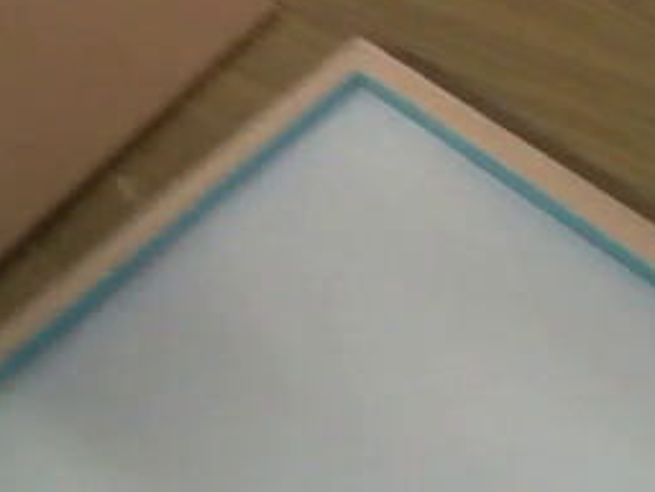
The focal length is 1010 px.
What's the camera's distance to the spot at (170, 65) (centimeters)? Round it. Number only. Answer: 51
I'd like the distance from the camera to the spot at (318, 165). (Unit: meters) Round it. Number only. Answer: 0.44
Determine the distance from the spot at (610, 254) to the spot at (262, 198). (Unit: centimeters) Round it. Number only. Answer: 15
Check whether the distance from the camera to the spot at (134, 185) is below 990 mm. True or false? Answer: True
